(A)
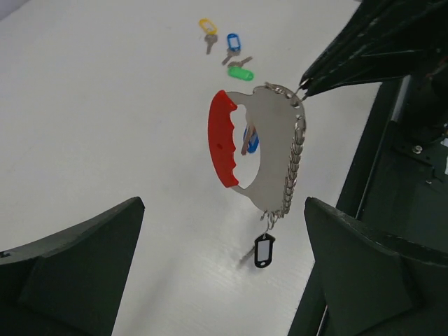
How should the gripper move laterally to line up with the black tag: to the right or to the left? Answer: Right
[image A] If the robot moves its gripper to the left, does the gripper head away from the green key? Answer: Yes
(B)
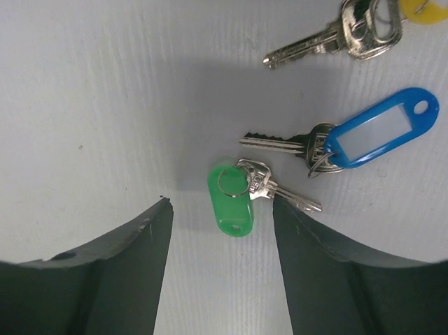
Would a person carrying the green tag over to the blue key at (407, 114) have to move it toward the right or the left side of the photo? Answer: Right
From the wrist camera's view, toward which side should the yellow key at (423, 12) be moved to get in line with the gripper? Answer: Left
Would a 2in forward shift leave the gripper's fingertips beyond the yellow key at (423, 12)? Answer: Yes
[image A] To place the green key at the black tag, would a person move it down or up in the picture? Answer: Down
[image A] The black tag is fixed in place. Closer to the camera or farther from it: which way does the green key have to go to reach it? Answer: Closer
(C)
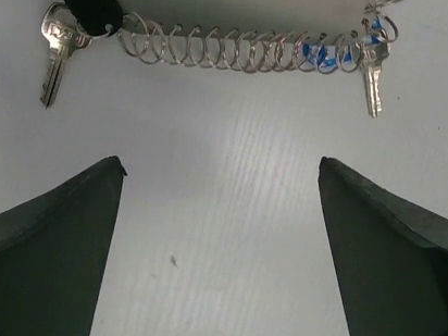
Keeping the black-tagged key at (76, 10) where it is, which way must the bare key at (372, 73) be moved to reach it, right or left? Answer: Left
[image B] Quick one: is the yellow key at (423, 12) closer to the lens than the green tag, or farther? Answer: Closer
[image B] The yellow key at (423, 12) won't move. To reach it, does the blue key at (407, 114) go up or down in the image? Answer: Up
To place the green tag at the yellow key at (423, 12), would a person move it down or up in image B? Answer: Up
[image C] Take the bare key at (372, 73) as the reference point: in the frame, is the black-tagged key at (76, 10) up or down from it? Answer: Up
